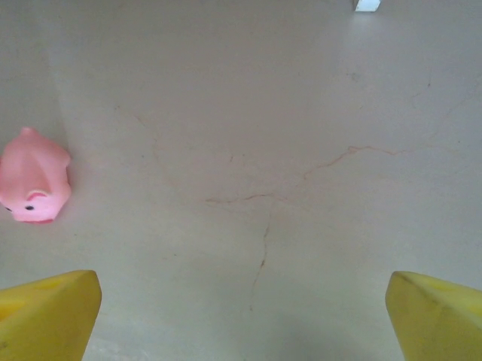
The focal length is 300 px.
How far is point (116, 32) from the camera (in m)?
0.184
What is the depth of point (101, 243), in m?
0.161
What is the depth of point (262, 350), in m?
0.144
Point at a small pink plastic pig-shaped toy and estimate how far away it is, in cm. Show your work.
Pixel: (35, 191)
Endpoints: (35, 130), (35, 222)
Span in the image = 222 - 130 = 92 px
True span ≈ 4.8 cm
Depth = focal length × true span / span in the image = 300 × 4.8 / 92 = 15.7 cm
